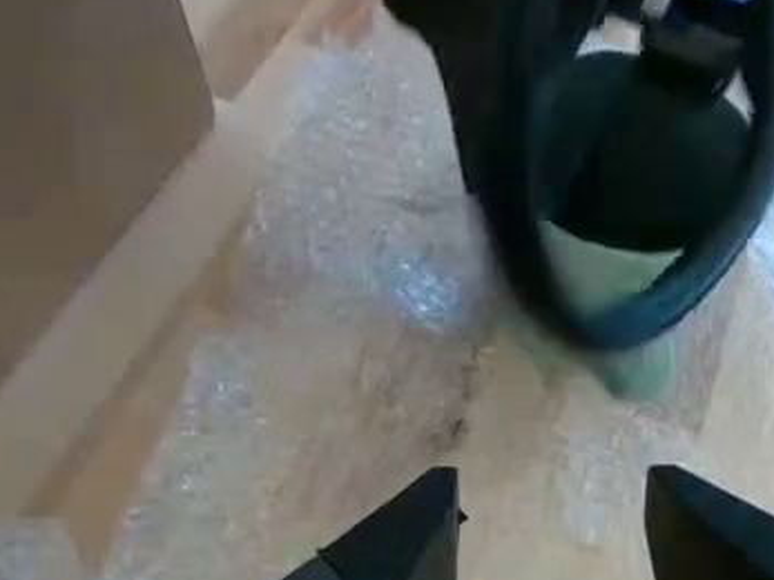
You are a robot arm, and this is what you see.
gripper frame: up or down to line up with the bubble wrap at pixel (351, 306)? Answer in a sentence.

It's down in the gripper's frame.

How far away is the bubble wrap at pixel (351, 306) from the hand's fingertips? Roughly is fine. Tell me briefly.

Something like 217 millimetres.

